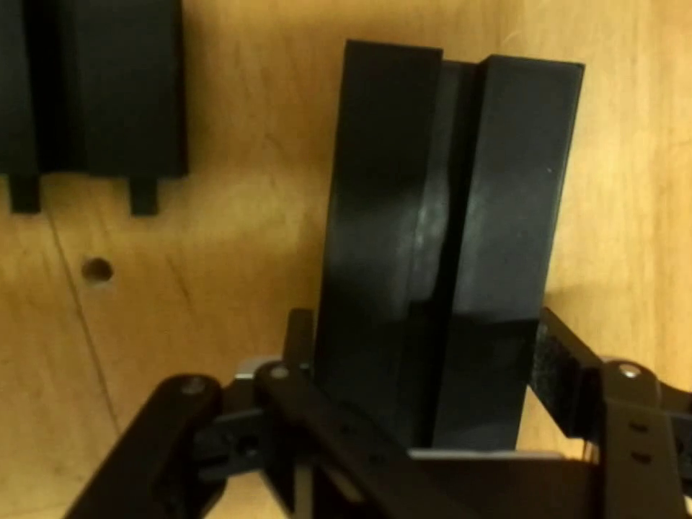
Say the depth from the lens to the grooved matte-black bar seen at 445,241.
Around 6.2 inches.
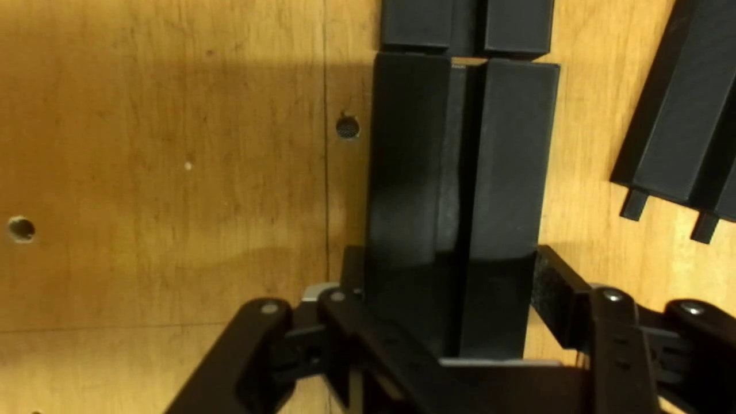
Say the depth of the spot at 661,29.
Around 6.9 inches.
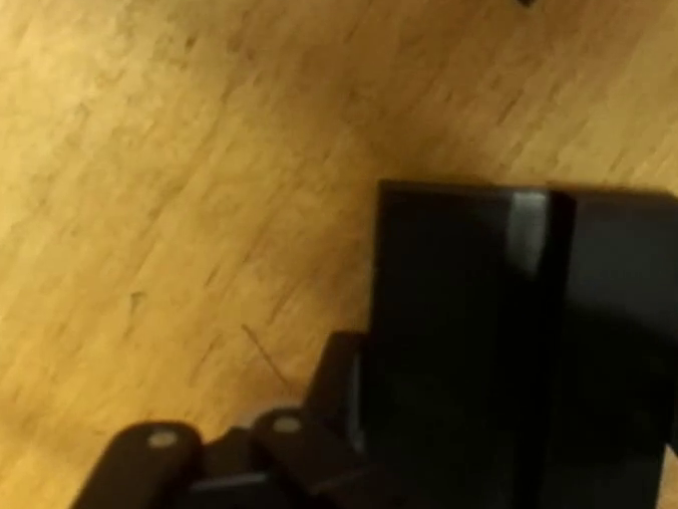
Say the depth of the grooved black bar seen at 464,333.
Around 5.7 inches.
